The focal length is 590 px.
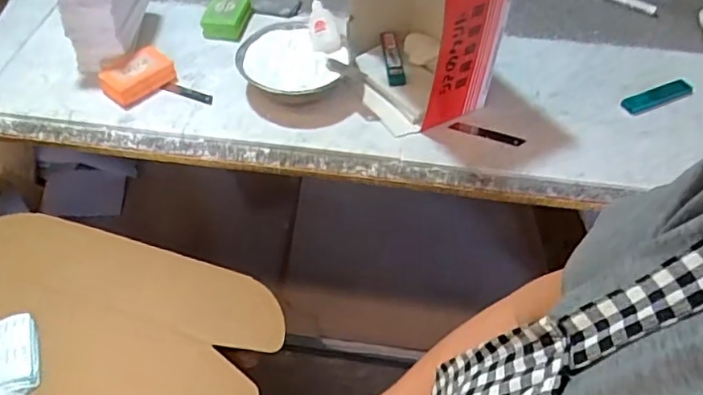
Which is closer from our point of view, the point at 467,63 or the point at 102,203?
the point at 467,63

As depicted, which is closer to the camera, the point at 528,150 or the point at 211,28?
the point at 528,150

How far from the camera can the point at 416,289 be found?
1410mm

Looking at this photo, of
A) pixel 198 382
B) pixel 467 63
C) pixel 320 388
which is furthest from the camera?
pixel 320 388

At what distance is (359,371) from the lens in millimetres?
1445

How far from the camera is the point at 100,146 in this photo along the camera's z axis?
0.800 meters

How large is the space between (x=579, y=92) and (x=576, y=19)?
216 millimetres

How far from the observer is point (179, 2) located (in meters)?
1.010

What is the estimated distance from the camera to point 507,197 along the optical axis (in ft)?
2.525

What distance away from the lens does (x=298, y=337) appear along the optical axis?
4.274 feet

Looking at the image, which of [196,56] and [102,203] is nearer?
[196,56]

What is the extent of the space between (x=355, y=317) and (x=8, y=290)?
0.767m

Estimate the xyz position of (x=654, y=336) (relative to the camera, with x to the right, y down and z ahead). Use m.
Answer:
(0.118, 0.054, 0.235)

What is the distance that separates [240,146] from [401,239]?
0.640 metres

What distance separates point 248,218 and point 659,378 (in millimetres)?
1302

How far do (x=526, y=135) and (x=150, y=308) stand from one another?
0.546 m

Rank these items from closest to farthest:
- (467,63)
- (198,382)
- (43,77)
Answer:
(198,382) → (467,63) → (43,77)

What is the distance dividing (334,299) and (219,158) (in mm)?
638

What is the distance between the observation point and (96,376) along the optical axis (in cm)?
66.1

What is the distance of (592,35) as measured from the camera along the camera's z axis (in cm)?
100.1

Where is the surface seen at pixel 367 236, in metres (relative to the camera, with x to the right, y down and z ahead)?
(0.036, 0.087, 1.341)

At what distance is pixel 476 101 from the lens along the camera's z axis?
0.823 meters

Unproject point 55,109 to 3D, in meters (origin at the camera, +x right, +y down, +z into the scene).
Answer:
(-0.423, -0.126, 0.814)
